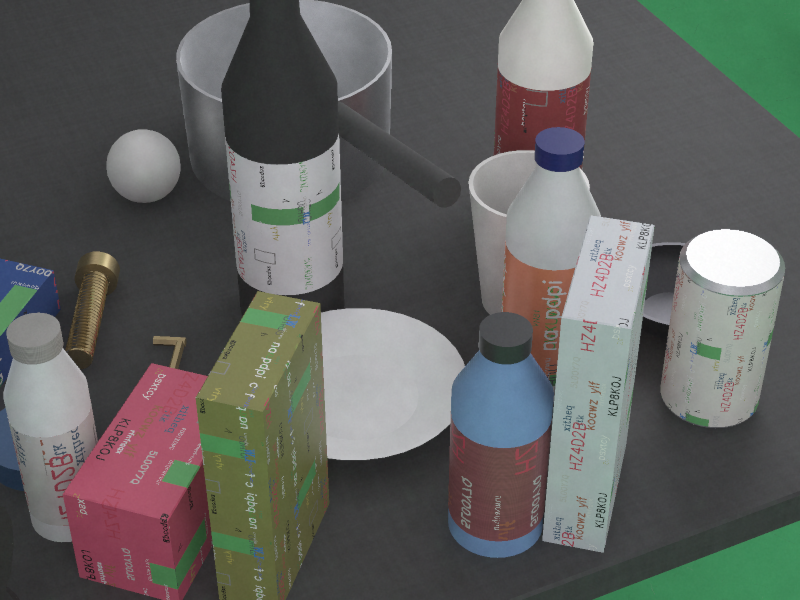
**Question:** Estimate the distance between the camera and the plate at x=384, y=382. In centimetres, please. Roughly is fine.
**Answer:** 106 centimeters.

**Question:** Judging by depth only, is the point at x=204, y=65 nearer to the viewer than the bottle at x=499, y=442?
**Answer:** No.

**Question:** Can you measure the plate at x=384, y=382 to the box at x=145, y=492, in centimetres? Roughly is fine.
**Answer:** 23 centimeters.

**Question:** In this picture, how far from the camera is the bolt at x=90, y=304, in centimetres? Roughly is fine.
**Answer:** 109 centimeters.

**Question:** Between the point at x=334, y=270 and the bottle at x=499, y=442, what's the distance, in centimetres? Roughly is fine.
**Answer:** 25 centimeters.

